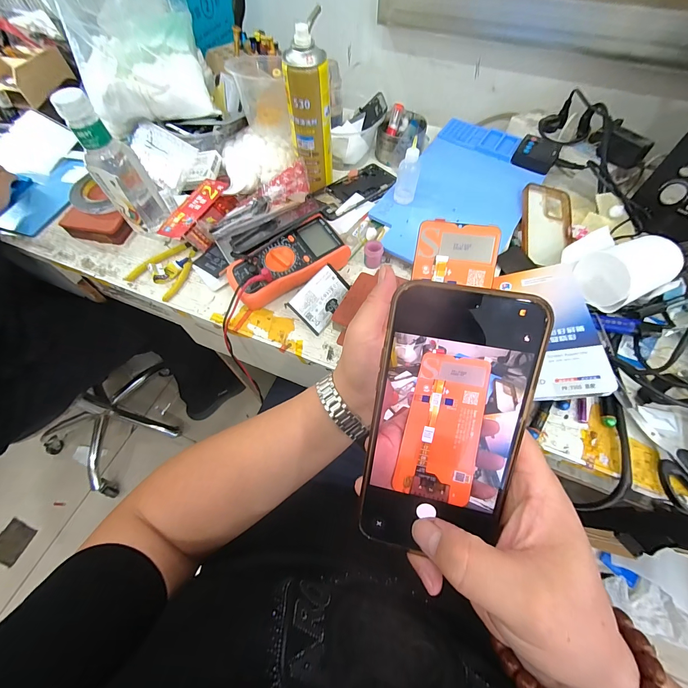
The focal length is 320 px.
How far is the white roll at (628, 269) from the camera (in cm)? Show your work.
Edges: (582, 294), (678, 246)
True size ~ 15.0 cm
Size in pixels = sqrt((678 - 582)**2 + (294 - 246)**2) = 107 px
Depth = focal length * true size / size in pixels = 320 * 15.0 / 107 = 44.9 cm
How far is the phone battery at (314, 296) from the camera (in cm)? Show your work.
Edges: (302, 321), (344, 279)
True size ~ 8.8 cm
Size in pixels = sqrt((344 - 302)**2 + (321 - 279)**2) = 59 px
Depth = focal length * true size / size in pixels = 320 * 8.8 / 59 = 47.7 cm
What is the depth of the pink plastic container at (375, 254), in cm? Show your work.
Edges: (374, 239), (374, 269)
True size ~ 4.7 cm
Size in pixels = 269 - 239 = 30 px
Depth = focal length * true size / size in pixels = 320 * 4.7 / 30 = 50.1 cm
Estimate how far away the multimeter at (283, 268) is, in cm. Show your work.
Edges: (235, 290), (337, 234)
True size ~ 18.1 cm
Size in pixels = sqrt((337 - 235)**2 + (290 - 234)**2) = 116 px
Depth = focal length * true size / size in pixels = 320 * 18.1 / 116 = 49.9 cm
